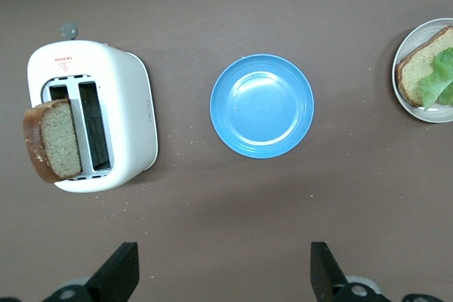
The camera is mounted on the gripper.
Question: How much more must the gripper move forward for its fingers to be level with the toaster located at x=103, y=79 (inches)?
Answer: 10 inches.

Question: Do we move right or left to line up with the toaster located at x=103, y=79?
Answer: Left.

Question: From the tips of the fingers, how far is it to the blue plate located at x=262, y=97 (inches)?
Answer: 17 inches.

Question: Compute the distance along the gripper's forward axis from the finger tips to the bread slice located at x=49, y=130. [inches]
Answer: 8 inches.

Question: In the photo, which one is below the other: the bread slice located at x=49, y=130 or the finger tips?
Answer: The finger tips.

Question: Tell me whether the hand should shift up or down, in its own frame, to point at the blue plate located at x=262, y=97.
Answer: Up.

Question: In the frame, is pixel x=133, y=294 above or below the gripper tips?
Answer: Below.

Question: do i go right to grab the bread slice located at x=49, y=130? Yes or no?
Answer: No.

